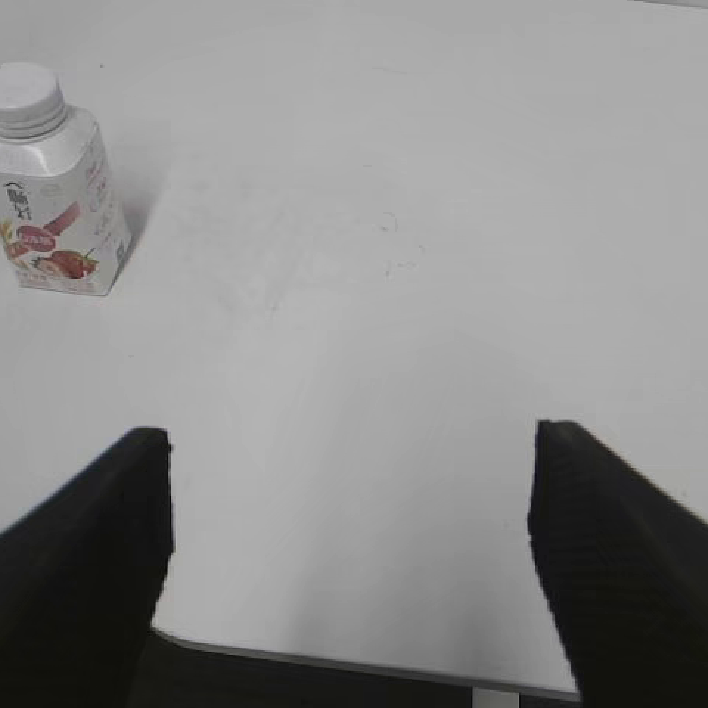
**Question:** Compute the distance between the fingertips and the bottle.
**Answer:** 12.3 in

